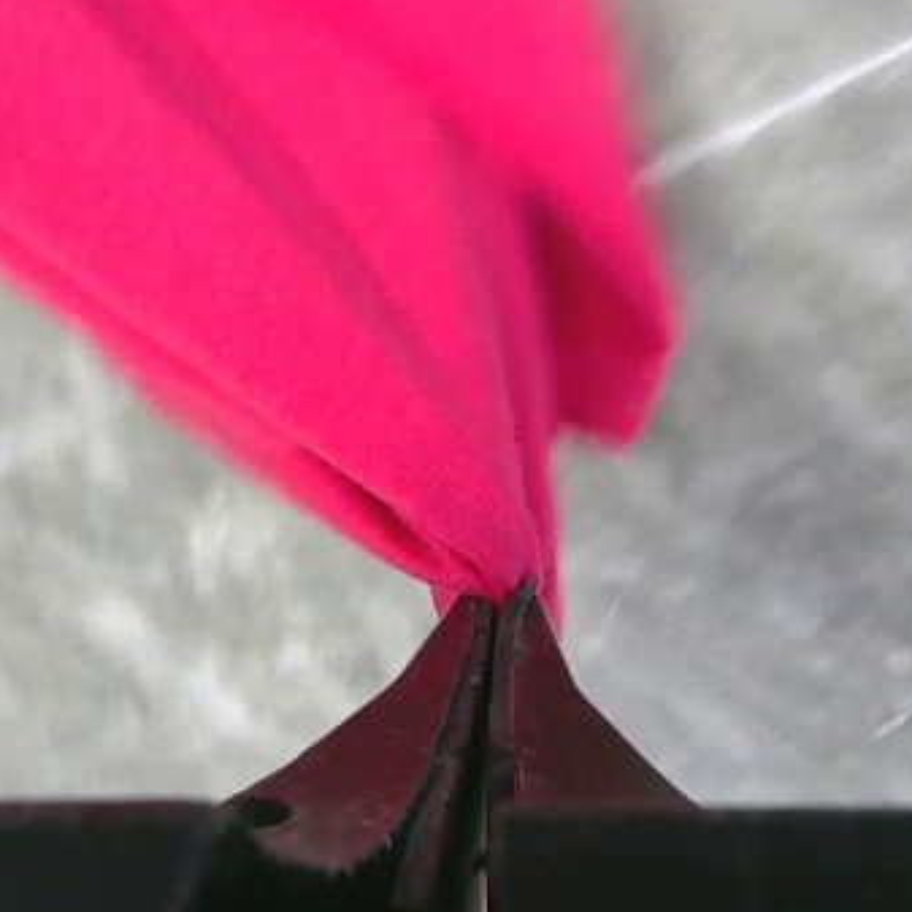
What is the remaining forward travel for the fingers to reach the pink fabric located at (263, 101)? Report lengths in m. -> Estimated 0.091 metres.
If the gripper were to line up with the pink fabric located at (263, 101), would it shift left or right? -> Going by the photo, left.
